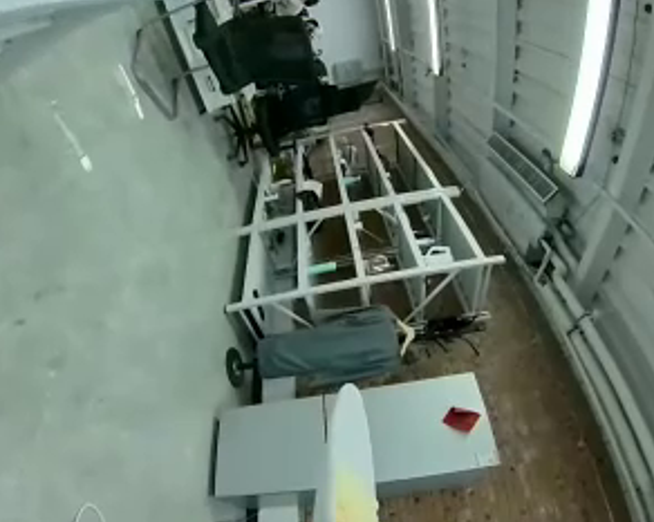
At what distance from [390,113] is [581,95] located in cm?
323.0

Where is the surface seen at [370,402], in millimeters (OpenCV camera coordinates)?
(226, 699, 1592)

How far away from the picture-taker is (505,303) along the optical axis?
105.86 inches

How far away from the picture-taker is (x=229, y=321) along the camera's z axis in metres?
2.31

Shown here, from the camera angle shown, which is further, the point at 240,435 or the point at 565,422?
the point at 565,422

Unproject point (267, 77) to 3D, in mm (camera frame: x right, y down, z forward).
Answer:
(-355, -1159, 2120)

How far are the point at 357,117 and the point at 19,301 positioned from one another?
4.48 meters

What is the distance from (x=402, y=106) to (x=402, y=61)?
2.144 feet

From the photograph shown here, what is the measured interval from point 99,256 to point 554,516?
2.79m

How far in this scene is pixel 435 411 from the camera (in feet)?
4.96

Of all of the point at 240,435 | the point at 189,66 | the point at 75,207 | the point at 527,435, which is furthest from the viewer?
the point at 189,66

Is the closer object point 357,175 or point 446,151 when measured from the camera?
point 357,175

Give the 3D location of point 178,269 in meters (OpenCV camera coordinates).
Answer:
(-0.811, 0.021, 1.804)

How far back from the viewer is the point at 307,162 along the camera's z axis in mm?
4065

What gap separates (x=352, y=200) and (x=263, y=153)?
4.111 feet

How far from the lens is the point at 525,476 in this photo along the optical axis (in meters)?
1.67

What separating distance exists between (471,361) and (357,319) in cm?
97.6

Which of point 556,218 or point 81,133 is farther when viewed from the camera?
point 556,218

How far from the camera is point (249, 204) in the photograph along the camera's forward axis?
3463mm

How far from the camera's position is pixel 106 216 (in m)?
1.31

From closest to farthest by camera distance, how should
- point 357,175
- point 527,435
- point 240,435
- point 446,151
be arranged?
point 240,435 → point 527,435 → point 357,175 → point 446,151

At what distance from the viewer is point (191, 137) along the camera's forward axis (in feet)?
7.96

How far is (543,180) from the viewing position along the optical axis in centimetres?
263.4
